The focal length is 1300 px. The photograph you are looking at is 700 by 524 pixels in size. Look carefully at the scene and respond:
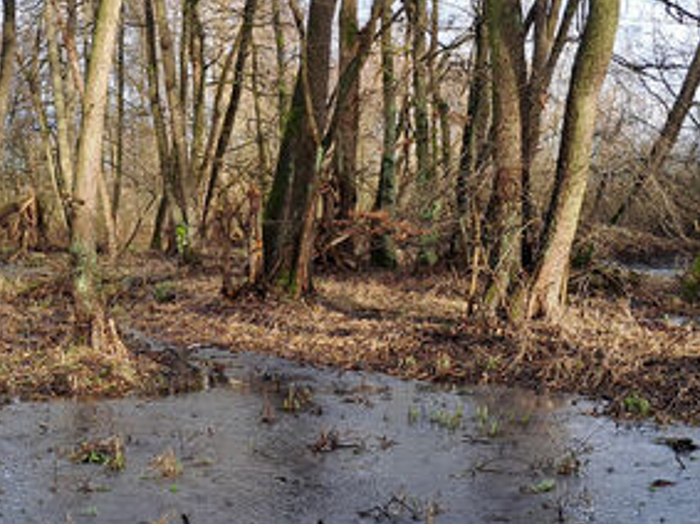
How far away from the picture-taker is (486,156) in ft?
45.8

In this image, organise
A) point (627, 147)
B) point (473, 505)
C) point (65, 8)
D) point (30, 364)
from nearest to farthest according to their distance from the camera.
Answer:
point (473, 505) → point (30, 364) → point (627, 147) → point (65, 8)

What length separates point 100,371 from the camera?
9490 mm

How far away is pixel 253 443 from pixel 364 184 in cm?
2021

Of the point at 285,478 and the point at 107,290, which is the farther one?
the point at 107,290

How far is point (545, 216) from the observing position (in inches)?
491

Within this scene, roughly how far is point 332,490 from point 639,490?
5.06 feet

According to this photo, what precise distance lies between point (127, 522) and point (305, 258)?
9181 millimetres

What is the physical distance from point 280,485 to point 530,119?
7745 mm

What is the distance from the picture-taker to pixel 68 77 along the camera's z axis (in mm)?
23165

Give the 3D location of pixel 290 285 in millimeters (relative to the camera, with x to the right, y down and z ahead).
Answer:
(-721, 267, 14962)

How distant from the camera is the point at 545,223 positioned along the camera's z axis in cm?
1212

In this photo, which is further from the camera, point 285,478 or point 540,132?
point 540,132

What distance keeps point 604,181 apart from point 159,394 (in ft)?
24.8

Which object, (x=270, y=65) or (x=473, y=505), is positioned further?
(x=270, y=65)

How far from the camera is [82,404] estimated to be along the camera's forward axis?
8866mm

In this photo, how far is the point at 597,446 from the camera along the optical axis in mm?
7989

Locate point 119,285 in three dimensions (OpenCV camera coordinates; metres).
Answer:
(-3.30, 0.33, 18.29)

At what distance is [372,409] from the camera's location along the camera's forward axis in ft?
29.9

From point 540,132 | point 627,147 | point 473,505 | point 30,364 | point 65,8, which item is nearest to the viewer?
point 473,505

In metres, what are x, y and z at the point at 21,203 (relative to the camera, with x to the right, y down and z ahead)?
(-7.91, -1.42, 30.39)

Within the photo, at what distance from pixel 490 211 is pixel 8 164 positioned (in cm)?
2469

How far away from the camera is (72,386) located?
915cm
